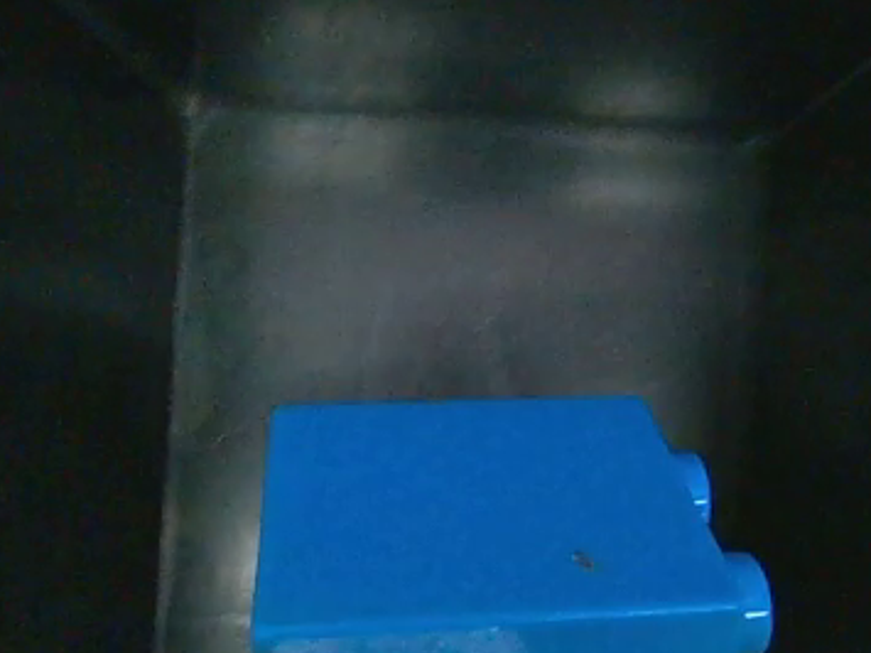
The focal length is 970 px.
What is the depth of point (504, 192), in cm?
16.7
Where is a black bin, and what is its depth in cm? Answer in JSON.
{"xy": [236, 114], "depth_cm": 16.7}
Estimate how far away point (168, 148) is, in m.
0.160
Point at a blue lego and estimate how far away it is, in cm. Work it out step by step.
Pixel: (504, 622)
Endpoints: (253, 648), (769, 611)
Size in the image = sqrt((769 - 253)**2 + (648 - 611)**2) = 517 px
Real size ~ 4.0 cm
Distance from the camera = focal length * real size / size in the image = 970 * 4.0 / 517 = 7.5 cm
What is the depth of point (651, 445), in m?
0.092
